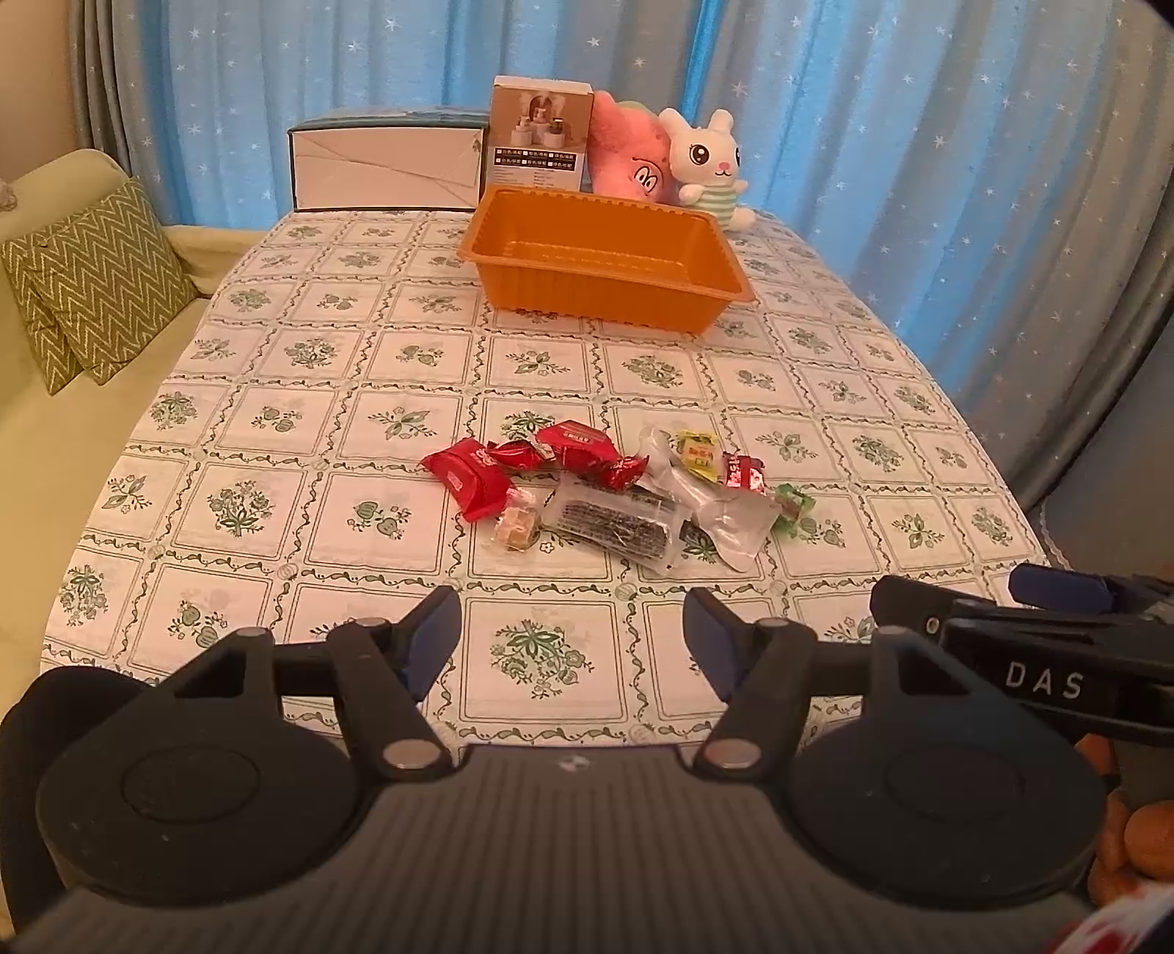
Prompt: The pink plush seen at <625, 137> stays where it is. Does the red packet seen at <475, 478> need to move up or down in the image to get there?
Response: up

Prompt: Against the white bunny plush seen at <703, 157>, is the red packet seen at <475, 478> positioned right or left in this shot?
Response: left

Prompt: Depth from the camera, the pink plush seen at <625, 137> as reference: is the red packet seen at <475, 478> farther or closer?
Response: closer

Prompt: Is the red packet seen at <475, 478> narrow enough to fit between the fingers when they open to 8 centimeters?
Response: yes

